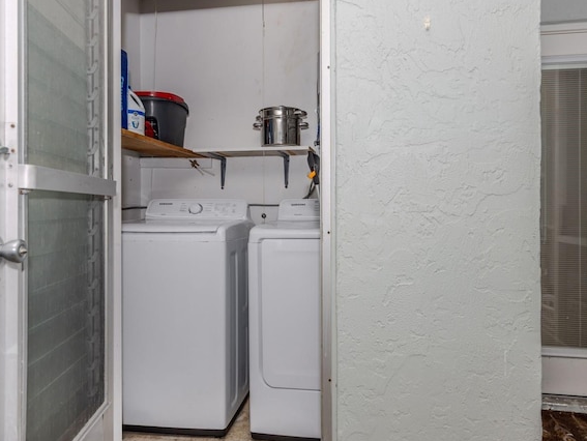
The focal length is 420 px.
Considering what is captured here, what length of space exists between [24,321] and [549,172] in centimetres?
241

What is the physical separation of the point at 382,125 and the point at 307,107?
1.33 metres

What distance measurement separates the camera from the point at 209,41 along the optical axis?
8.79ft

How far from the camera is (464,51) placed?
1.30 m

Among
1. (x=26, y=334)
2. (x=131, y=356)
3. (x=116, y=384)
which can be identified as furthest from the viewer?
(x=131, y=356)

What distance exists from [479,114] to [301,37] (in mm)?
1590

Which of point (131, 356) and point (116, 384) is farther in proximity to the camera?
point (131, 356)

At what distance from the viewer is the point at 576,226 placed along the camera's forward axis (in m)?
2.22

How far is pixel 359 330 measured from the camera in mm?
1341

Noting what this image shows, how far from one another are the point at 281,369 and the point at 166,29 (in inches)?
86.5

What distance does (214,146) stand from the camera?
2.69 metres

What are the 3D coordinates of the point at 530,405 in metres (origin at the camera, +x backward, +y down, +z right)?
(-1.28, 0.57, 0.74)

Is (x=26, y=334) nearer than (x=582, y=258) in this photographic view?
Yes

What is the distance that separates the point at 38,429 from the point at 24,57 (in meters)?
1.00

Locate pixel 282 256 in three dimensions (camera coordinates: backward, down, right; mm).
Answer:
(-1911, 163, -51)

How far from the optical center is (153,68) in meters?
2.73

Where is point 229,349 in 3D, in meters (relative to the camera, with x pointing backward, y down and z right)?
(-1.98, 0.61, -0.30)

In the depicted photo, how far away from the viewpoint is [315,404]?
190cm

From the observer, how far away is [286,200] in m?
2.48

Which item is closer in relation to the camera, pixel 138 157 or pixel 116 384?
pixel 116 384

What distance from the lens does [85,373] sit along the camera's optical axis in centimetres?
142

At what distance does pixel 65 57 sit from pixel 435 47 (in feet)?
3.70

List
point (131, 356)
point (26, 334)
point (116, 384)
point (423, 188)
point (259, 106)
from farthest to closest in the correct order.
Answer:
point (259, 106) → point (131, 356) → point (116, 384) → point (423, 188) → point (26, 334)
